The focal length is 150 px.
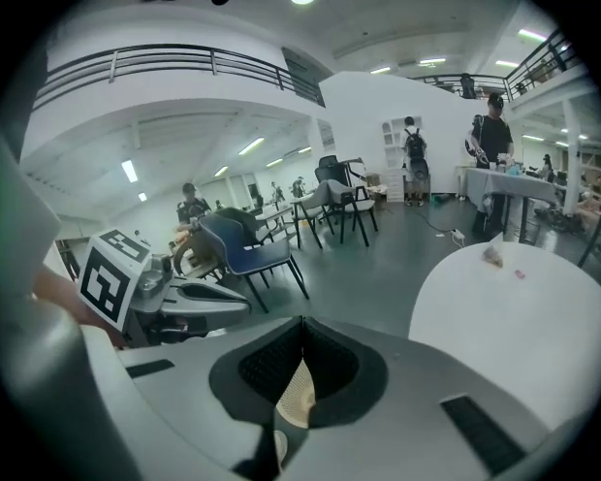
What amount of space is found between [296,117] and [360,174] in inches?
79.32

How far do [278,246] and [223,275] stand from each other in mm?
1240

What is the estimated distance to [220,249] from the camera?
0.817 m

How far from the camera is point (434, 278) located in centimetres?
19.0

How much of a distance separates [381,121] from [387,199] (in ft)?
6.443

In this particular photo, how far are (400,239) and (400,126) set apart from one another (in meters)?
3.007

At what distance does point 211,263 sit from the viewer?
1.310 m

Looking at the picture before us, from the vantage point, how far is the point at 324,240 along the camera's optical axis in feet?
6.854

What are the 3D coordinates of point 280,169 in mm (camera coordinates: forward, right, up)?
(5229, -759, 2711)

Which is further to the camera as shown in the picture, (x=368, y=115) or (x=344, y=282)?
(x=368, y=115)

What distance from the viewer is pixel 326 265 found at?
1.530m

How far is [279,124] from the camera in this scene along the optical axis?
3.453 m

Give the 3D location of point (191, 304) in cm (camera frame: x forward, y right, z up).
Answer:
(13.0, -11.8, -6.8)

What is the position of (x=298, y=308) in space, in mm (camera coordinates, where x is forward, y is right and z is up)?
(1074, -20, -532)

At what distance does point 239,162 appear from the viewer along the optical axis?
466.5 cm

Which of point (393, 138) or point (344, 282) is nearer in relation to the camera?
point (344, 282)

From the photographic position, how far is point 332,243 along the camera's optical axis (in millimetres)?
1930

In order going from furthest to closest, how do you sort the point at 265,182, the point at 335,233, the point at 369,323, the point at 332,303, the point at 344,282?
the point at 265,182
the point at 335,233
the point at 344,282
the point at 332,303
the point at 369,323

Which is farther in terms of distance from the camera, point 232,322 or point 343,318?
point 343,318

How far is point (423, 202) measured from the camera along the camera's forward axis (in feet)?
8.299

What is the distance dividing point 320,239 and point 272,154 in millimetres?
4385

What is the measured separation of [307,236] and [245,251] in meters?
1.352

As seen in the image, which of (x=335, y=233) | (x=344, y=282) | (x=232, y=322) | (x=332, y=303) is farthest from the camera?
(x=335, y=233)
